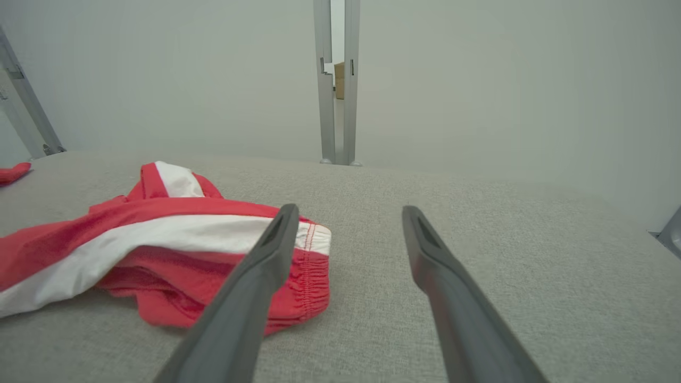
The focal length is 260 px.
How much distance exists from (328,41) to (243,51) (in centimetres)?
21.6

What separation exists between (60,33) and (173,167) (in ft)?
2.93

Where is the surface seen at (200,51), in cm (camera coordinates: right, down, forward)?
(-35.7, -35.5, 65.9)

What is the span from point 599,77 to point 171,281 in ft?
2.72

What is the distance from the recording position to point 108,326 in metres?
0.19

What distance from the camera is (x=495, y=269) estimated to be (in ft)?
0.78

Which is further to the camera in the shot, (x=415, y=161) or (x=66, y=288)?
(x=415, y=161)

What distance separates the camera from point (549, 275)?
0.766ft

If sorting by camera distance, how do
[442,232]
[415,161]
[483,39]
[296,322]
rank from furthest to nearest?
[415,161] > [483,39] > [442,232] > [296,322]

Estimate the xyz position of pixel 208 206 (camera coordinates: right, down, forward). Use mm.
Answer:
(-97, 12, 192)

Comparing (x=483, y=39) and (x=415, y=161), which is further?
(x=415, y=161)

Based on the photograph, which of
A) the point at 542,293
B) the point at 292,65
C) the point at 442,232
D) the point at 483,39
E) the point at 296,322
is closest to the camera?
the point at 296,322

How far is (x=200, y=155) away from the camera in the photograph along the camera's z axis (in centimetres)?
47.0

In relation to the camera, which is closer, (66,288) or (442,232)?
(66,288)

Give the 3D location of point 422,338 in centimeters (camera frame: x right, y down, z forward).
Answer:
(5.8, 10.4, 18.4)

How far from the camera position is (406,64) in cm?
59.7

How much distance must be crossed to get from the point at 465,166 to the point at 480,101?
16.7 centimetres

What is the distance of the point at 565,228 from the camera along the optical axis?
29.5 cm

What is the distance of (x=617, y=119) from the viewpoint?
0.58 m

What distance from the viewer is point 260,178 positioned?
14.98 inches

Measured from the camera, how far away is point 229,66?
66.6 cm

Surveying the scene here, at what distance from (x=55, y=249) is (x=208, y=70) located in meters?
0.62

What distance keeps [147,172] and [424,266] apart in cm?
24.2
